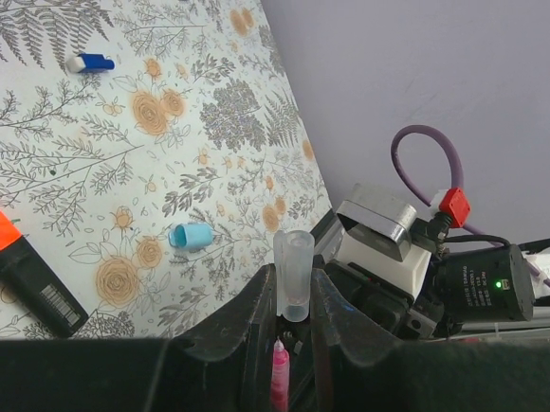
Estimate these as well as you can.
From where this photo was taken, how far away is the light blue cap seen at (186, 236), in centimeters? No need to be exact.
36 cm.
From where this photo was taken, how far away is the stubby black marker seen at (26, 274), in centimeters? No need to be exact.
23 cm.
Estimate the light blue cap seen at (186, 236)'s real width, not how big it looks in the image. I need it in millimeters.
25 mm.
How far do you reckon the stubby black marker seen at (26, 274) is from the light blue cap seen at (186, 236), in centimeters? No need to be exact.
14 cm.
